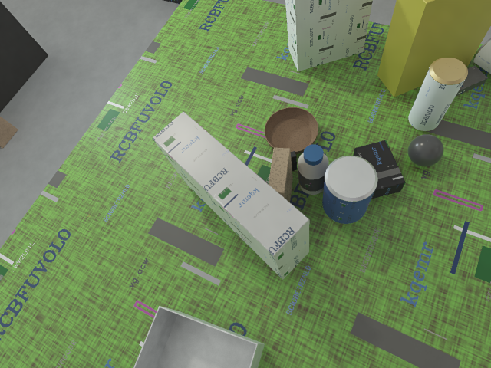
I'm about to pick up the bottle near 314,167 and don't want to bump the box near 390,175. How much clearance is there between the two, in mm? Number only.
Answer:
57
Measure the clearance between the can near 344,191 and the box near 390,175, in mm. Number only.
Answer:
5
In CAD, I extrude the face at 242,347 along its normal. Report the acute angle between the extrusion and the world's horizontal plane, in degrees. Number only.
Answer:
90
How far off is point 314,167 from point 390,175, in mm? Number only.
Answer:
133
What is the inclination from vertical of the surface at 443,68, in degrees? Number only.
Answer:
90
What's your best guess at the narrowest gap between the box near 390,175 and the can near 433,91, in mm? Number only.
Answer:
73
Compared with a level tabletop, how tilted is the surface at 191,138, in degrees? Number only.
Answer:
0
